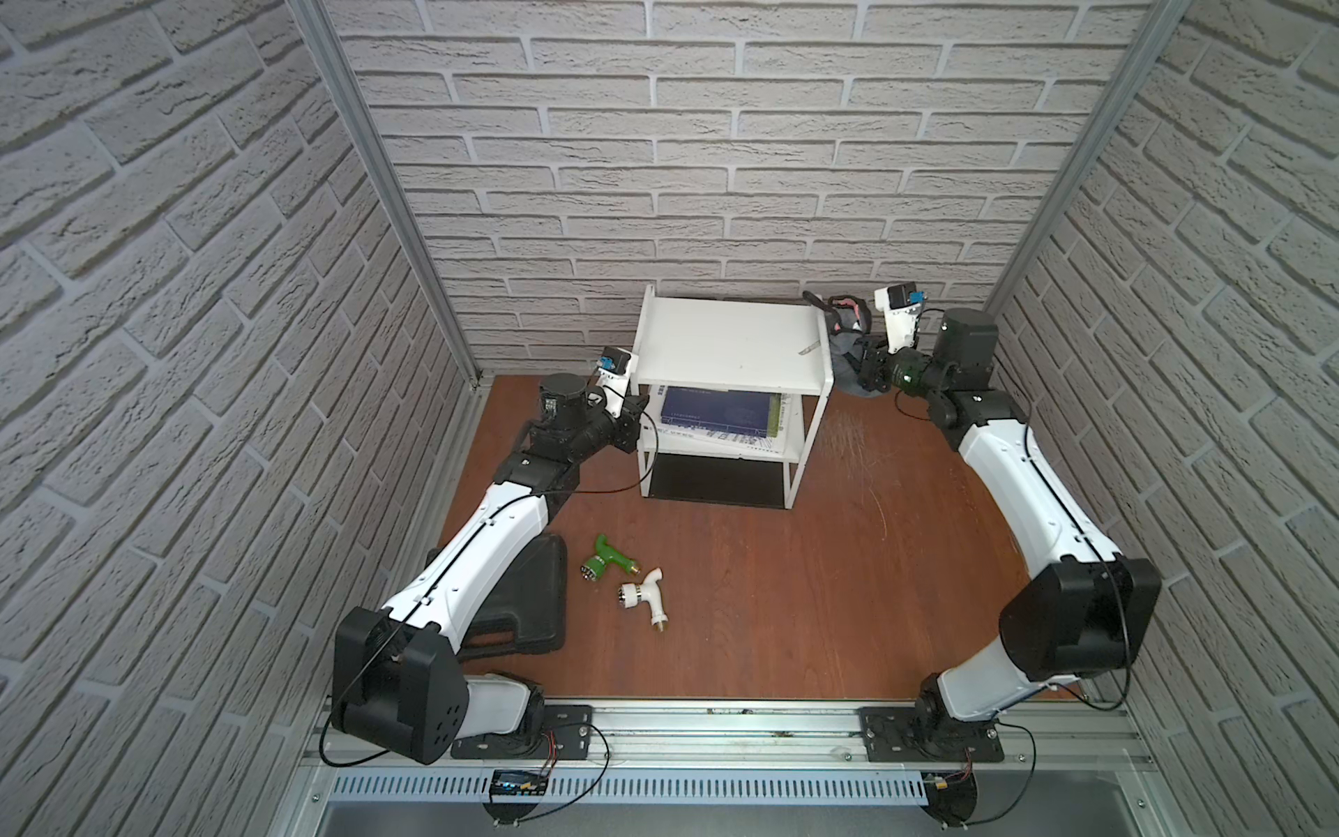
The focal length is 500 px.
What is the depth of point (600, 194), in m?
0.92
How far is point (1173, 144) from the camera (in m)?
0.70
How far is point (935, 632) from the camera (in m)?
0.86
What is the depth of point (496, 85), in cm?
78.8
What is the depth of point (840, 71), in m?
0.77
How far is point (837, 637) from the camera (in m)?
0.85
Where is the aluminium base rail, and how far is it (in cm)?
(701, 739), 76.1 cm
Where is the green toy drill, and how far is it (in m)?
(605, 554), 0.923 m
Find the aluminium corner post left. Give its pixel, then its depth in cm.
(309, 15), 69.9 cm
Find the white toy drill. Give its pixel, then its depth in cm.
(630, 595), 85.9 cm
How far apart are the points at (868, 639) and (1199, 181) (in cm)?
79.6
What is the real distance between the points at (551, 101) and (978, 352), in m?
0.73
